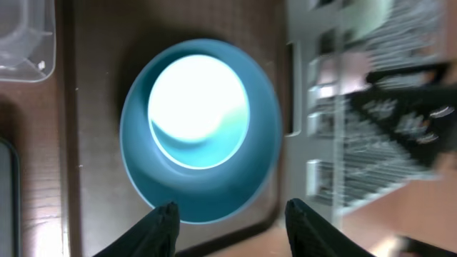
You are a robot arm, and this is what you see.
### How far must the fingertips go to be at the blurred mint-green bowl @ [371, 14]?
17.0 inches

